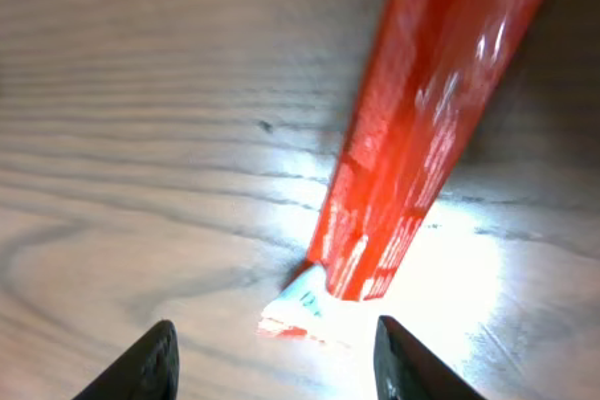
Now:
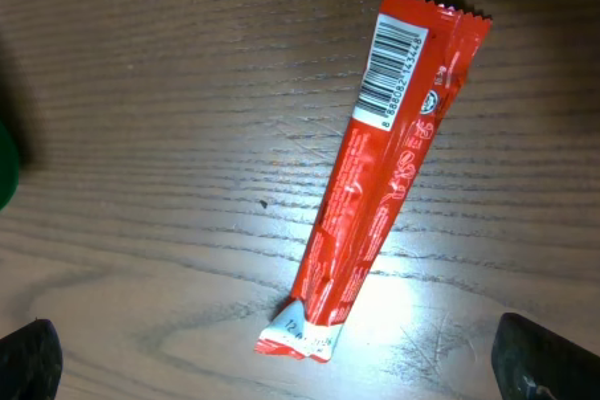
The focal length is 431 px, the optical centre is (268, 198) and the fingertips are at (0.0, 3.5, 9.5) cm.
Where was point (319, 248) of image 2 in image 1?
[346, 188]
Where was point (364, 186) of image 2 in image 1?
[420, 78]
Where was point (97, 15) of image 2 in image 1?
out of view
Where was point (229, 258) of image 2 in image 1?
[225, 207]
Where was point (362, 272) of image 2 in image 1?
[411, 224]
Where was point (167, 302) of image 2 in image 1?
[154, 264]
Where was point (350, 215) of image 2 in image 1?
[395, 135]
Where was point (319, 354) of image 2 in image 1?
[345, 339]
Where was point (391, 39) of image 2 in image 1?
out of view
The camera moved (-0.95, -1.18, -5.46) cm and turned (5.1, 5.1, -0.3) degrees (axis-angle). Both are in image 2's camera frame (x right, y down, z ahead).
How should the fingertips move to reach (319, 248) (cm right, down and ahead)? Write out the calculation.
Match in image 1: (346, 188)
Lens distortion: small
Without the rotation = (346, 188) rotated by (-5.1, -5.1, 0.3) degrees = (307, 227)
Shift in y = 227 − 248 = -21 px
Pixels from centre = 227 − 198 = 29 px
Depth = (focal length × move down − pixels from centre × move ahead) ÷ shift = (431 × (-1.18) − 29 × (-5.46)) ÷ (-21) = (-508.58 − (-158.34)) ÷ (-21) = -350.24 ÷ (-21) = 16.7 cm
Right of the camera = (x − centre x) × depth ÷ focal length = (319 − 268) × 16.7 ÷ 431 = 2.0 cm
Down from the camera = (y − centre y) × depth ÷ focal length = (248 − 198) × 16.7 ÷ 431 = 1.9 cm
From the fingertips = (right, down, depth) − fingertips = (2.0, 1.9, 16.7) − (0.0, 3.5, 9.5) = (2.0, -1.6, 7.2) cm
Would closing now pinch that exact spot? no
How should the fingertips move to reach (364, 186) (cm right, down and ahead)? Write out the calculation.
Match in image 1: (420, 78)
Lens distortion: small
Without the rotation = (420, 78) rotated by (-5.1, -5.1, 0.3) degrees = (376, 122)
Shift in y = 122 − 186 = -64 px
Pixels from centre = 122 − 198 = -76 px
Depth = (focal length × move down − pixels from centre × move ahead) ÷ shift = (431 × (-1.18) − (-76) × (-5.46)) ÷ (-64) = (-508.58 − 414.96) ÷ (-64) = -923.54 ÷ (-64) = 14.4 cm
Right of the camera = (x − centre x) × depth ÷ focal length = (364 − 268) × 14.4 ÷ 431 = 3.2 cm
Down from the camera = (y − centre y) × depth ÷ focal length = (186 − 198) × 14.4 ÷ 431 = -0.4 cm
From the fingertips = (right, down, depth) − fingertips = (3.2, -0.4, 14.4) − (0.0, 3.5, 9.5) = (3.2, -3.9, 4.9) cm
Would closing now pinch that exact spot? no
